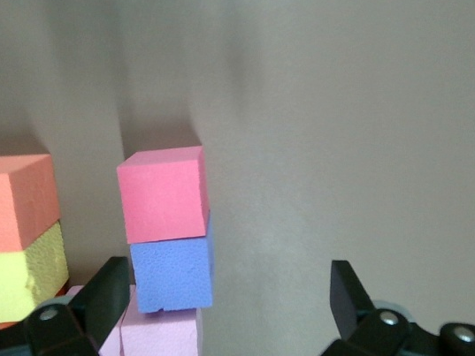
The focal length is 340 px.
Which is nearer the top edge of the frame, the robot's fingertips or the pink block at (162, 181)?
The pink block at (162, 181) is closer to the top edge than the robot's fingertips.

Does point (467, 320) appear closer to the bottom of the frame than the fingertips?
Yes.

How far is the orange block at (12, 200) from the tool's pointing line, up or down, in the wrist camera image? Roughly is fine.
About 17 millimeters up.

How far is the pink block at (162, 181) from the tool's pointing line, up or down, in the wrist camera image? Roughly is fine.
About 31 millimeters up.

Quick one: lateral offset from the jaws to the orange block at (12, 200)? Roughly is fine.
It's 160 millimeters to the left.

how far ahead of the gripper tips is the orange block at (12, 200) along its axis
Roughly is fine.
79 millimeters ahead.

